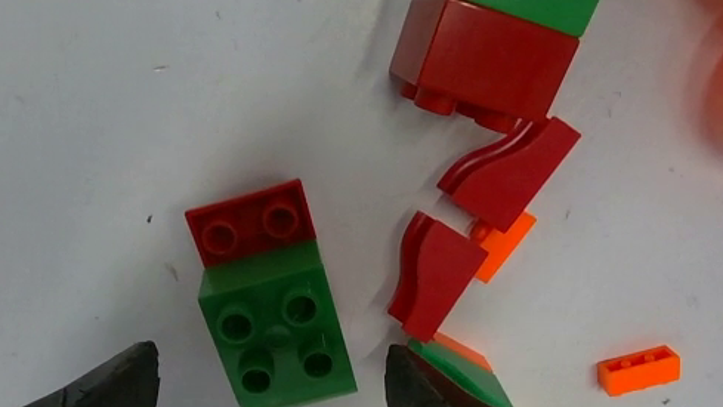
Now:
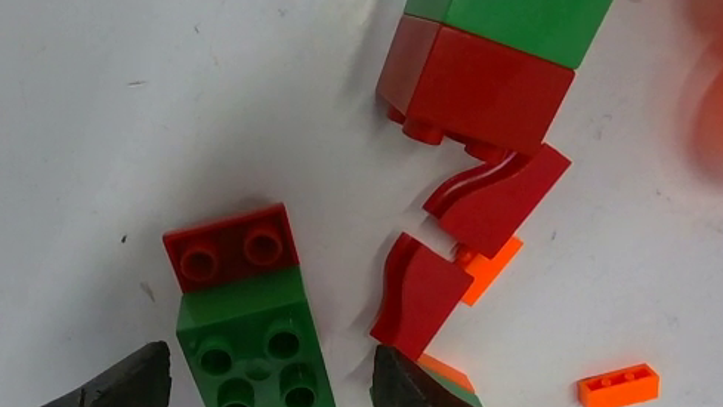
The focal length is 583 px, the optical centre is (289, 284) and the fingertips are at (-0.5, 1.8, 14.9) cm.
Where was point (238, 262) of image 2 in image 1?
[257, 235]
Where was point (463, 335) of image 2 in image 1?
[479, 313]
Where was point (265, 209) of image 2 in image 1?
[282, 184]
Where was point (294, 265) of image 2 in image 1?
[311, 238]
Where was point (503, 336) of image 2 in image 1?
[519, 315]
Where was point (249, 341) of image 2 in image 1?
[268, 307]
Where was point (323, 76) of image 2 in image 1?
[339, 58]
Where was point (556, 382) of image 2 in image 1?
[575, 363]
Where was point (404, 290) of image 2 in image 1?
[419, 267]
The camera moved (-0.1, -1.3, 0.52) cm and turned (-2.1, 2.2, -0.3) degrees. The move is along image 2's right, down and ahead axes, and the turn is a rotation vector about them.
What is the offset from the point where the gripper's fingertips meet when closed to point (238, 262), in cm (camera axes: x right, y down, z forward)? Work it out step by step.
Match in image 1: (257, 235)
Lens distortion: small
Without the rotation = (257, 235) rotated by (2.1, -2.2, 0.3) degrees = (235, 213)
Shift in y = 213 − 262 = -49 px
Pixels from centre = 213 − 284 = -71 px
Depth = (focal length × move down − pixels from centre × move ahead) / shift = (583 × (-1.3) − (-71) × 0.52) / (-49) = (-757.9 − (-36.92)) / (-49) = -720.98 / (-49) = 14.7 cm
Right of the camera = (x − centre x) × depth / focal length = (238 − 289) × 14.7 / 583 = -1.3 cm
Down from the camera = (y − centre y) × depth / focal length = (262 − 284) × 14.7 / 583 = -0.6 cm
From the fingertips = (right, down, depth) − fingertips = (-1.3, -0.6, 14.7) − (-0.5, 1.8, 14.9) = (-0.8, -2.4, -0.2) cm
If I closed now, would that point be between the fingertips? no
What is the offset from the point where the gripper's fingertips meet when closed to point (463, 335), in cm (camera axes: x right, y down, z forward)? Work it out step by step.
Match in image 1: (479, 313)
Lens distortion: small
Without the rotation = (479, 313) rotated by (2.1, -2.2, 0.3) degrees = (454, 292)
Shift in y = 292 − 335 = -43 px
Pixels from centre = 292 − 284 = 8 px
Depth = (focal length × move down − pixels from centre × move ahead) / shift = (583 × (-1.3) − 8 × 0.52) / (-43) = (-757.9 − 4.16) / (-43) = -762.06 / (-43) = 17.7 cm
Right of the camera = (x − centre x) × depth / focal length = (463 − 289) × 17.7 / 583 = 5.3 cm
Down from the camera = (y − centre y) × depth / focal length = (335 − 284) × 17.7 / 583 = 1.5 cm
From the fingertips = (right, down, depth) − fingertips = (5.3, 1.5, 17.7) − (-0.5, 1.8, 14.9) = (5.8, -0.3, 2.8) cm
If I closed now, would that point be between the fingertips? no
